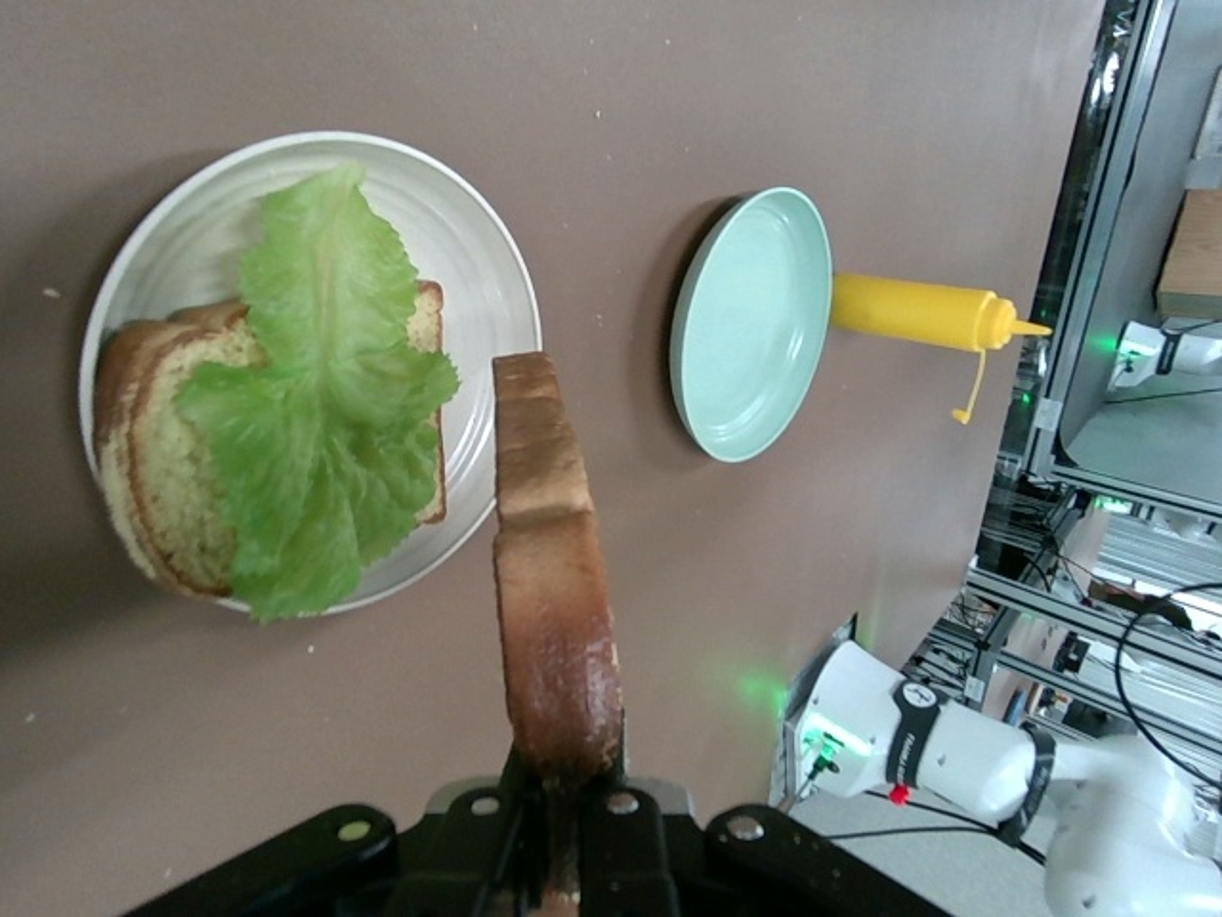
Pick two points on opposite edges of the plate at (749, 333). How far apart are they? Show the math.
Real size ≈ 20.1 cm
Edge pixels: (725, 459), (776, 188)
Size in the image = √((776 - 725)² + (459 - 188)²) = 276 px
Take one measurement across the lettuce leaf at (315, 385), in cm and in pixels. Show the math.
Real size ≈ 14.8 cm
Edge pixels: (263, 209), (368, 562)
Size in the image = √((368 - 263)² + (562 - 209)²) = 368 px
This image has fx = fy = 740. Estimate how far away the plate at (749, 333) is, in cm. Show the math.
Distance = focal length · real size / size in the image = 740 · 20.1 / 276 = 53.9 cm
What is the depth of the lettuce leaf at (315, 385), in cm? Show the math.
Distance = focal length · real size / size in the image = 740 · 14.8 / 368 = 29.8 cm
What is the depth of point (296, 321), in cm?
28.1
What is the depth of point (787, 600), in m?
0.82
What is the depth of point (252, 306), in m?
0.27
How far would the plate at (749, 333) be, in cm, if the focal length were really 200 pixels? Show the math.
Distance = focal length · real size / size in the image = 200 · 20.1 / 276 = 14.6 cm
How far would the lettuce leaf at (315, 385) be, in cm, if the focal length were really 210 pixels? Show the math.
Distance = focal length · real size / size in the image = 210 · 14.8 / 368 = 8.4 cm
